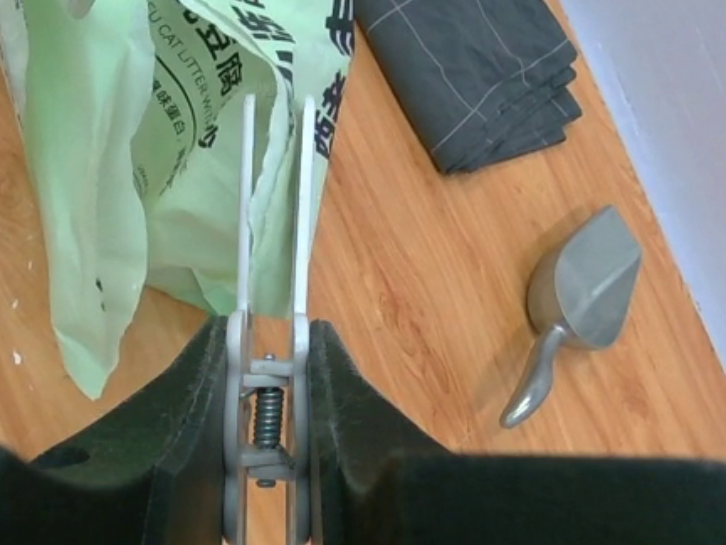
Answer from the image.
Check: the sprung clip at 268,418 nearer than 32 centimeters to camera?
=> Yes.
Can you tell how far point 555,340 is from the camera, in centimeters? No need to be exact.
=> 48 centimeters.
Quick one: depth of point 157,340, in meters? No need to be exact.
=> 0.34 meters.
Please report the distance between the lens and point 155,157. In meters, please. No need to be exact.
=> 0.19 meters.
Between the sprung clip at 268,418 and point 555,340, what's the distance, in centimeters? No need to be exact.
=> 38 centimeters.
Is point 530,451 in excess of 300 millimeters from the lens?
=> Yes.
